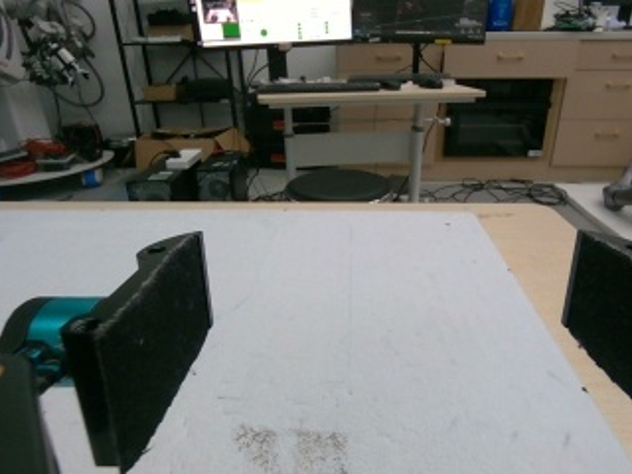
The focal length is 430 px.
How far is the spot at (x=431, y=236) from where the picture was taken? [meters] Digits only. 0.38
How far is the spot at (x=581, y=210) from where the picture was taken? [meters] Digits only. 2.08
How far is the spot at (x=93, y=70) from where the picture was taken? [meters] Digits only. 3.08
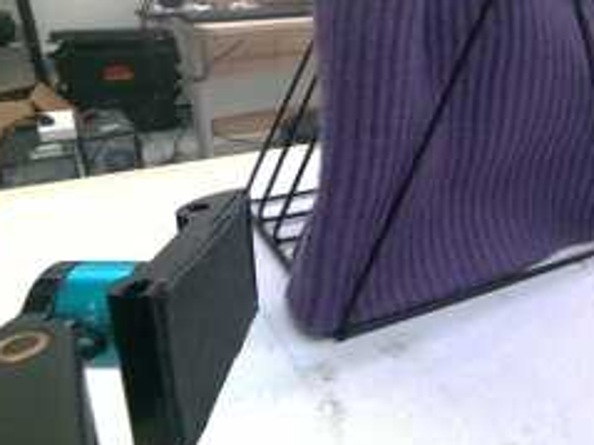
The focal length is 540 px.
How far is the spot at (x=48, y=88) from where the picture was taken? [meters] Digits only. 2.66
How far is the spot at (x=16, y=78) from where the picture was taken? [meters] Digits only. 2.87
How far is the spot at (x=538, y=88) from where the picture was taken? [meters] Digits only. 0.23
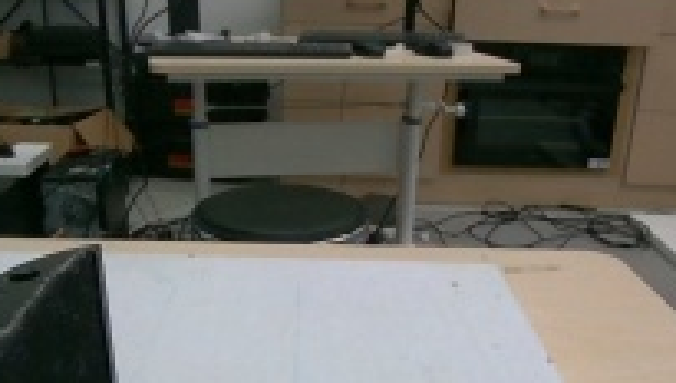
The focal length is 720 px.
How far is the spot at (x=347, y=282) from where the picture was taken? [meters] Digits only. 0.43
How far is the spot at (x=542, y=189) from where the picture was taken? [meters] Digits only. 2.80
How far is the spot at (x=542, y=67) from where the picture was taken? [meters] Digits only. 2.71
